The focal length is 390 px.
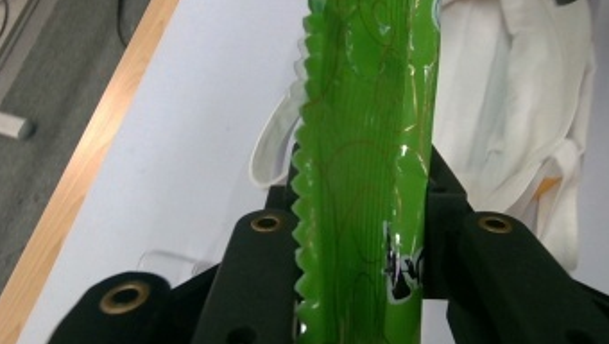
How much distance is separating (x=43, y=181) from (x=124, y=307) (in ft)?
4.81

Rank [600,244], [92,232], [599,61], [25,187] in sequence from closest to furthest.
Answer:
[600,244]
[599,61]
[92,232]
[25,187]

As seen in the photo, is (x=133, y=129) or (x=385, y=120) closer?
(x=385, y=120)

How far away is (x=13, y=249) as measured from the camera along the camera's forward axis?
1.23 meters

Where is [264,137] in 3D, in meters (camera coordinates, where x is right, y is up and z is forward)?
(-0.040, 0.035, 0.401)

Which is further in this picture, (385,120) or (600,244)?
(600,244)

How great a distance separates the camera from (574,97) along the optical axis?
30.7cm

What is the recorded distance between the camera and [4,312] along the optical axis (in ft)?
1.42

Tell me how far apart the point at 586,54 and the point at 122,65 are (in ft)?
1.61

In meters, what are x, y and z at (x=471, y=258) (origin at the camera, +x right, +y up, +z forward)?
(0.031, -0.016, 0.069)

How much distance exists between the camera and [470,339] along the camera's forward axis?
0.233 ft

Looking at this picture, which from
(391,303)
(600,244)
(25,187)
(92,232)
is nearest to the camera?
(391,303)

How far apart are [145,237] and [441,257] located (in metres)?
0.37

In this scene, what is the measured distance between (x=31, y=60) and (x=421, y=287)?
70.61 inches

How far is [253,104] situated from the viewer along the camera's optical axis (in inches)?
16.37

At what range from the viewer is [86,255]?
1.328 feet

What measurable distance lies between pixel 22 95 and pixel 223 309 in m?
1.72

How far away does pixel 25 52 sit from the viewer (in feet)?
4.89

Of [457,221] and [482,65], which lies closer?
[457,221]

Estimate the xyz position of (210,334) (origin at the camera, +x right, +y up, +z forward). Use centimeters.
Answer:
(-1.3, -2.2, 5.3)

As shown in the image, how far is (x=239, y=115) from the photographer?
415 mm

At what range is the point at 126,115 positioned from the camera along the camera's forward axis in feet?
1.48

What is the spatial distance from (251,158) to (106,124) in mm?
199
